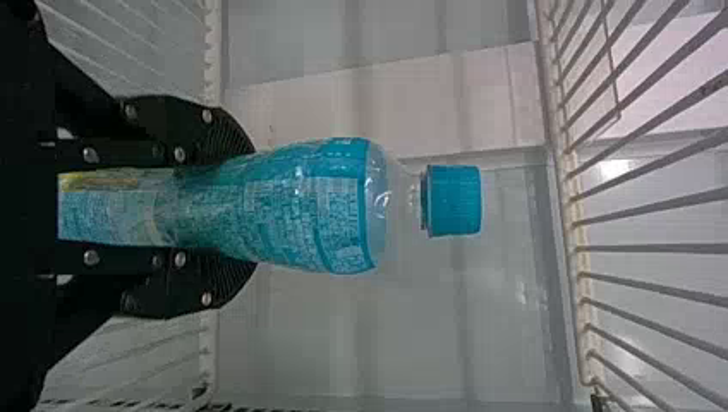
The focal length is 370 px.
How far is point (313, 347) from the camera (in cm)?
30.3
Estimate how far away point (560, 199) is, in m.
0.264
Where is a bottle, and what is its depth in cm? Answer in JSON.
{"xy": [311, 206], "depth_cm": 11.8}
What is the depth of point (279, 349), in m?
0.307
